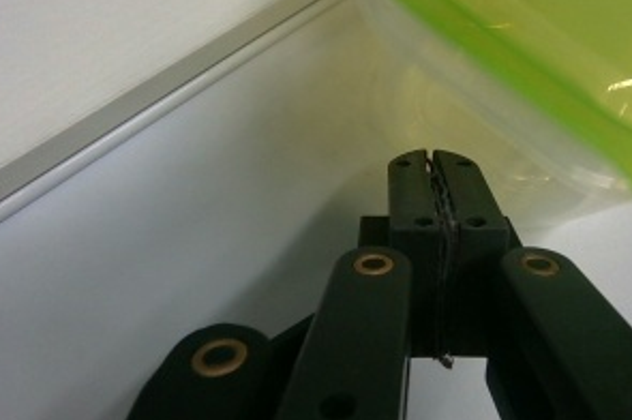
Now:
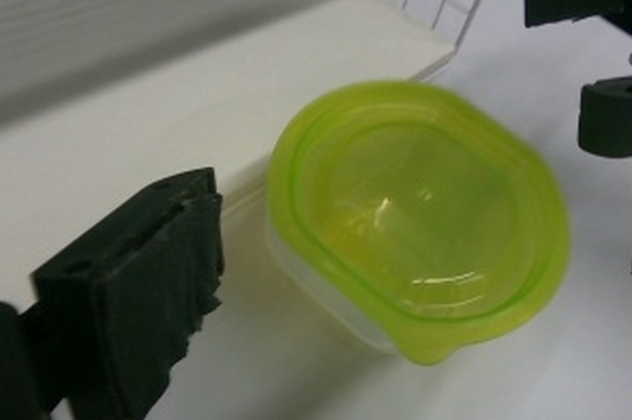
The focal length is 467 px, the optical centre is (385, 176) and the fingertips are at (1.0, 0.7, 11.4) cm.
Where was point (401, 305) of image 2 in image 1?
[621, 119]
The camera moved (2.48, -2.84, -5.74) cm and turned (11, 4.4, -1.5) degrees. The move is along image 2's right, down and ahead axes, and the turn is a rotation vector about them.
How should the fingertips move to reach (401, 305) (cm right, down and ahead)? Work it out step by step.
Same point in image 1: (621, 119)
Lens distortion: small
With the camera's turn undone = (621, 119) rotated by (-11, -4.4, 1.5) degrees = (577, 215)
Disparity in x = 577 - 401 = 176 px
Pixels from centre = 577 - 385 = 192 px
Depth = (focal length · move right - pixels from centre · move ahead) / disparity = (467 · 2.48 - 192 · (-5.74)) / 176 = (1158.16 - (-1102.08)) / 176 = 2260.24 / 176 = 12.8 cm
Right of the camera = (x - centre x) · depth / focal length = (401 - 385) · 12.8 / 467 = 0.4 cm
Down from the camera = (y - centre y) · depth / focal length = (305 - 176) · 12.8 / 467 = 3.5 cm
Offset = (right, down, depth) - fingertips = (0.4, 3.5, 12.8) - (1.0, 0.7, 11.4) = (-0.6, 2.8, 1.4) cm
Between the fingers? no
